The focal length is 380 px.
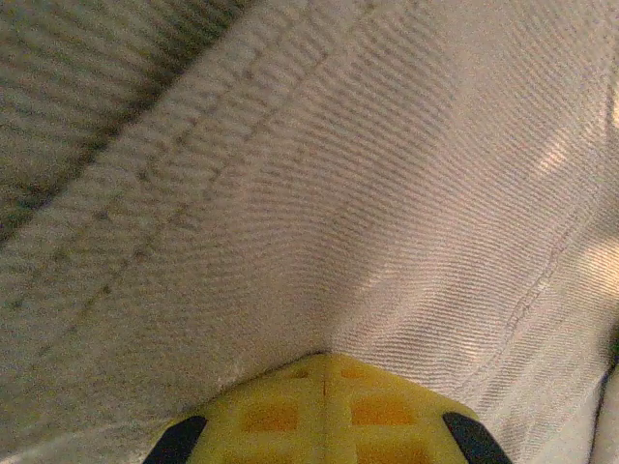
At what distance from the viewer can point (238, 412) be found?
0.222ft

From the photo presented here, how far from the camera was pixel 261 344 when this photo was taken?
8.1cm

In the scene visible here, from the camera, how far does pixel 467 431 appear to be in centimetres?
5.7

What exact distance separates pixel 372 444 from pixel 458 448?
0.012 meters

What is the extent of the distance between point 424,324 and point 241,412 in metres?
0.067

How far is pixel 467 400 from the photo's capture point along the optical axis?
0.142 meters

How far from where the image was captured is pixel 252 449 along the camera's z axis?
58 millimetres

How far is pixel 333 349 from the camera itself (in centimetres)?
9.4

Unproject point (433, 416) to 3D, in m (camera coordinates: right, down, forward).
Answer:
(0.020, 0.030, 0.062)

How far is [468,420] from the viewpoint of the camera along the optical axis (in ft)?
0.199

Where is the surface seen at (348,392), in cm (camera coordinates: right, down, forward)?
(0.6, 3.0, 7.1)

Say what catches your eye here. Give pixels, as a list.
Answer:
- trousers [388, 193]

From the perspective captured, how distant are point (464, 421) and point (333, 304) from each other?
0.123ft

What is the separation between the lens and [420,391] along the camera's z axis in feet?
0.229
